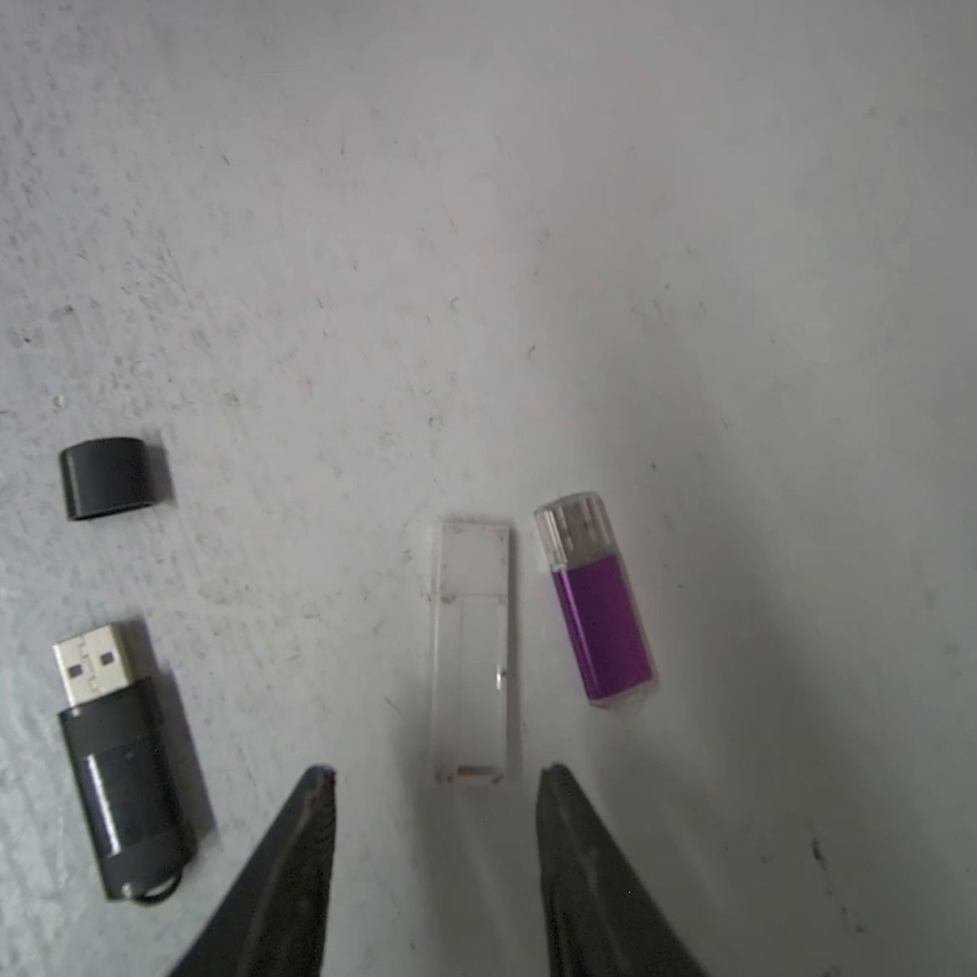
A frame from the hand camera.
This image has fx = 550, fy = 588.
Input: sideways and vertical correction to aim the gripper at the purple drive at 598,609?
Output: 0.039 meters to the right, 0.001 meters up.
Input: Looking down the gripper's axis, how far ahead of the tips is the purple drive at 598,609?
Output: ~0.047 meters.
